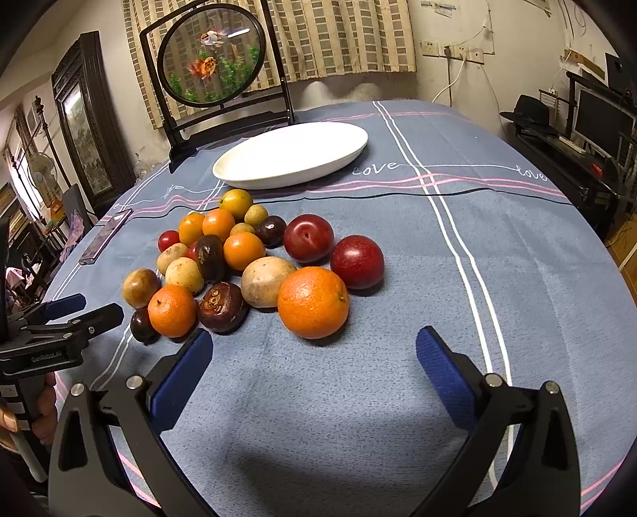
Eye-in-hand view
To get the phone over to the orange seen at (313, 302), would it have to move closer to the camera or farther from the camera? closer
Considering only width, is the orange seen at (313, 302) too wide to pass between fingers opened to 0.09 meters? no
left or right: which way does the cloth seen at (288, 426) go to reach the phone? left
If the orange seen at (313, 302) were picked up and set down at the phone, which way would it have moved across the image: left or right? left
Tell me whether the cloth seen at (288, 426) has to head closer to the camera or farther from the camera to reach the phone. farther
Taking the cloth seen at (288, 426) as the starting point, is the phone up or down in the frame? up
